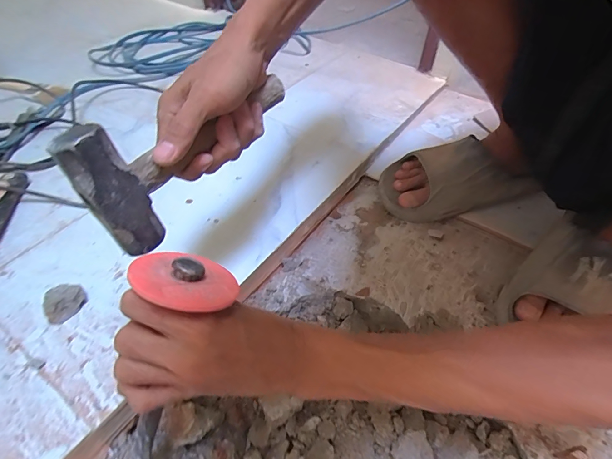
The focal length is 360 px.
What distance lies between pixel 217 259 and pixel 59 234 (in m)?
0.218

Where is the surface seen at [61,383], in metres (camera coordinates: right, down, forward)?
(-0.238, 0.150, 0.345)

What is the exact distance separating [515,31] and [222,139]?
0.306 metres

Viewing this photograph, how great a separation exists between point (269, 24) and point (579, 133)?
13.80 inches

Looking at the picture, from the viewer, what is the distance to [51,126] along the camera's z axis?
0.631 metres

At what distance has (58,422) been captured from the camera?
0.322m

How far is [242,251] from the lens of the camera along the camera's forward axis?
1.507 feet

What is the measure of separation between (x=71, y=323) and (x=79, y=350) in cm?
3.7

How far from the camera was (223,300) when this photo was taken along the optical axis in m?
0.251

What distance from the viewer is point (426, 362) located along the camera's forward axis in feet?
0.828

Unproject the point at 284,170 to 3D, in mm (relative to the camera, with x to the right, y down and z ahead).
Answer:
(-34, -94, 580)

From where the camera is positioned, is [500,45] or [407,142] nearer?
[500,45]

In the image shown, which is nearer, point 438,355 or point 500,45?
point 438,355

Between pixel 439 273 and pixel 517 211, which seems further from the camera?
pixel 517 211

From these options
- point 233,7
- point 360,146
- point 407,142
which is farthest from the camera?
point 233,7

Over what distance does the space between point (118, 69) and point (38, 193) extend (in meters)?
0.407

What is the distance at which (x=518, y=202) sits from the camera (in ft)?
1.844

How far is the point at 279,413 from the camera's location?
35.9cm

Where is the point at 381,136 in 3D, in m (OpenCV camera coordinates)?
(0.136, -0.166, 0.651)

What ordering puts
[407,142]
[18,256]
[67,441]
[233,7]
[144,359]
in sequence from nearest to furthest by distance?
[144,359] < [67,441] < [18,256] < [407,142] < [233,7]

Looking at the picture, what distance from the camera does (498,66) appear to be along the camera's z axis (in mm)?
408

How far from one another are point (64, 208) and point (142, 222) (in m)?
0.297

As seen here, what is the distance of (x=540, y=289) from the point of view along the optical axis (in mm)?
429
